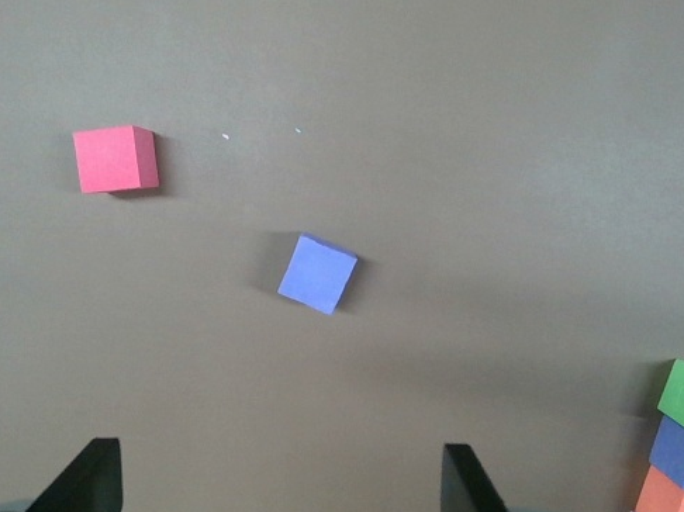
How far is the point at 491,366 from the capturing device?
607mm

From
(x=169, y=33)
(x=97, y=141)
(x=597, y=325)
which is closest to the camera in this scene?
(x=97, y=141)

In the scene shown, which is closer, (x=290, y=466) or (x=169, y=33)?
(x=169, y=33)

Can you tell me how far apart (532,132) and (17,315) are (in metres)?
0.59

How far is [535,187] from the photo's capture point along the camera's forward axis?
58.5 centimetres

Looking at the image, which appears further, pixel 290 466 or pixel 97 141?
pixel 290 466

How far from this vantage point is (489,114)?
576mm

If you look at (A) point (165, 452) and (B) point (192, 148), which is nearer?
(B) point (192, 148)

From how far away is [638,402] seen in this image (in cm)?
61.5

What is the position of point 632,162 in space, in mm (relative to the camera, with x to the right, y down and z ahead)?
(304, -98, 584)

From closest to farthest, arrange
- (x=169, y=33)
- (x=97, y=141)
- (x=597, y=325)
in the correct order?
(x=97, y=141) → (x=169, y=33) → (x=597, y=325)

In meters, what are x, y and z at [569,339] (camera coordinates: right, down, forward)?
(0.248, 0.092, 0.605)

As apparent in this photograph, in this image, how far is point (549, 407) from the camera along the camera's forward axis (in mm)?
613

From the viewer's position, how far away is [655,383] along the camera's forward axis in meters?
0.61

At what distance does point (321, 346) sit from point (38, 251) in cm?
32.8

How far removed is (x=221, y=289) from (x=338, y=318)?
0.13 metres

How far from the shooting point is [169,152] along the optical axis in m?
0.57

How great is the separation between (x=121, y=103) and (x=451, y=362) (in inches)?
17.74

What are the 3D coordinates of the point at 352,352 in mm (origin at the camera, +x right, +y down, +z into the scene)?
(11, 106, 602)

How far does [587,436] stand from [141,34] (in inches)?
25.68

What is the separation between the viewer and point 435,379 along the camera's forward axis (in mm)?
607

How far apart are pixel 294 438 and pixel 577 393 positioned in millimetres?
319

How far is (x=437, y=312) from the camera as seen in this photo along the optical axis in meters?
0.60
